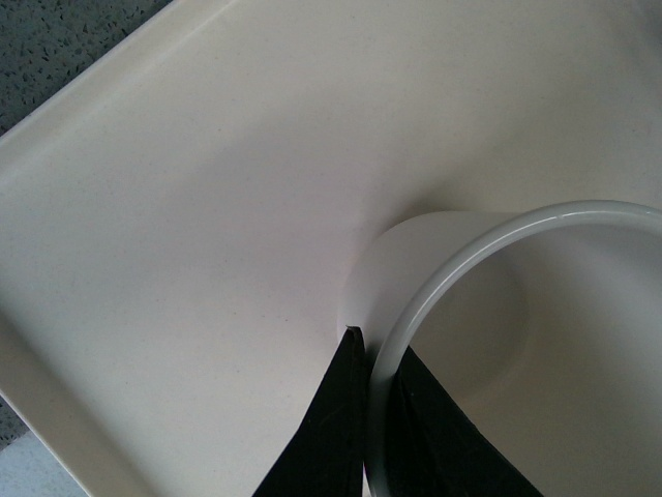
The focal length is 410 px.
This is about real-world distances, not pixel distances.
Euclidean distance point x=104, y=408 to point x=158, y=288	55 mm
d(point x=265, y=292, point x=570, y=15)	169 mm
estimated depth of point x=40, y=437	161 mm
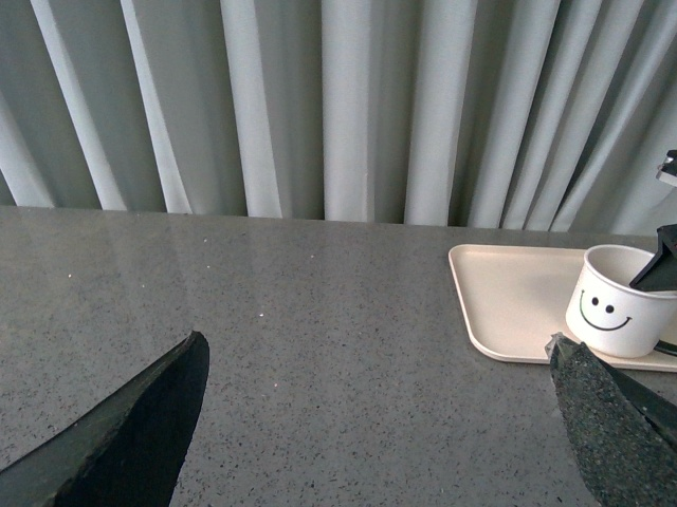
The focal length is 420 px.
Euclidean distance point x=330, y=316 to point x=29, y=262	439 mm
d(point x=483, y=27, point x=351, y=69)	180 mm
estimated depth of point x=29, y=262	584 mm
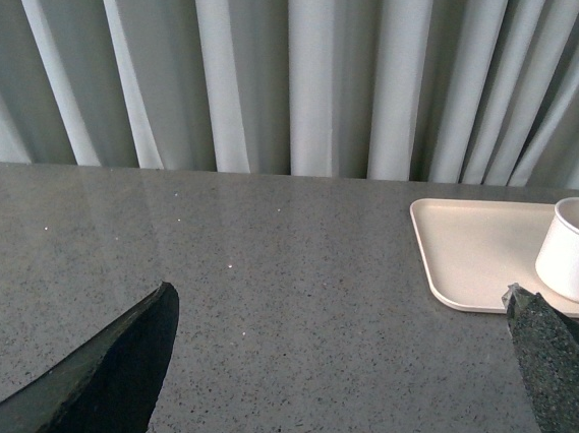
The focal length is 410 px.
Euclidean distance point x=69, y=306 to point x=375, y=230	378 mm
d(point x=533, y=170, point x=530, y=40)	220 mm
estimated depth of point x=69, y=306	434 mm
